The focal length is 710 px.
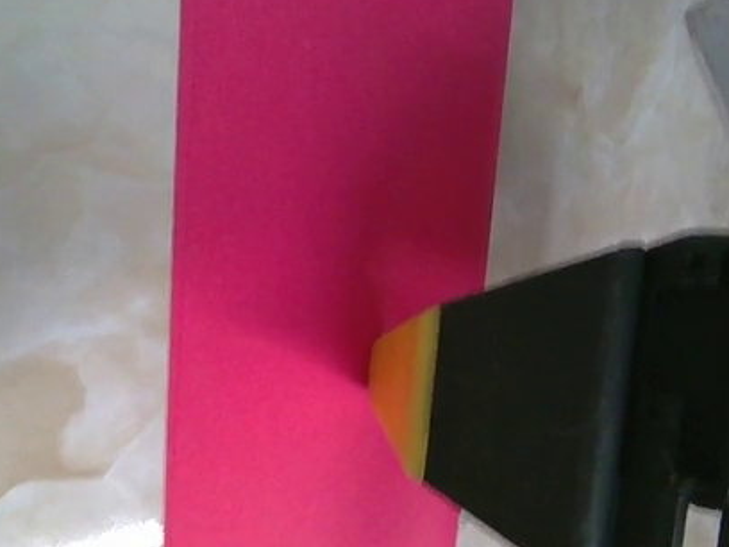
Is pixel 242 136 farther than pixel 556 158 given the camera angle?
No

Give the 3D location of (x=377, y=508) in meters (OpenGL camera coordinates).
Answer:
(0.004, -0.069, -0.202)

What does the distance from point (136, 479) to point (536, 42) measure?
0.184 metres

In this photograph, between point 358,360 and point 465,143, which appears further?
point 465,143

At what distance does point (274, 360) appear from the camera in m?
0.166

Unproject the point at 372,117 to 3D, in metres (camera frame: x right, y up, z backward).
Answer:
(0.002, 0.039, -0.183)

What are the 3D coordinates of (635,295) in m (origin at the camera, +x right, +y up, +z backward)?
(0.046, -0.004, -0.125)

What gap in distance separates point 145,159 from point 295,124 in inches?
1.59

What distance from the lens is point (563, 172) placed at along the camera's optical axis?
0.859 feet

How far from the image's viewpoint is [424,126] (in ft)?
0.652

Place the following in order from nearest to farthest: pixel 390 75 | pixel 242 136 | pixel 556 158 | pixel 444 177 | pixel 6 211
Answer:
1. pixel 6 211
2. pixel 242 136
3. pixel 390 75
4. pixel 444 177
5. pixel 556 158

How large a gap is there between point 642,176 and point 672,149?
33 millimetres

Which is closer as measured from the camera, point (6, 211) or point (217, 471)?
point (6, 211)

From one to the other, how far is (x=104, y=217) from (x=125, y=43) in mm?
32

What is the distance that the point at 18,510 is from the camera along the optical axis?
0.397 feet

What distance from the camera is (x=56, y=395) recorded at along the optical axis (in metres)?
0.125

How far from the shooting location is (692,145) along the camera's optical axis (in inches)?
13.87

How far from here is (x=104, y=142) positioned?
12.9cm

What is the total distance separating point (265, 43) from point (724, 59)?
0.320 feet

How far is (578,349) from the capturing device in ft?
0.413

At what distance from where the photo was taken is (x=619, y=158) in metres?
0.295

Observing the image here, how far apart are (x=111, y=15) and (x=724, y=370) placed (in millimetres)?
123

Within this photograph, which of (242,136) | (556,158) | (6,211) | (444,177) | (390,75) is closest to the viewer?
(6,211)
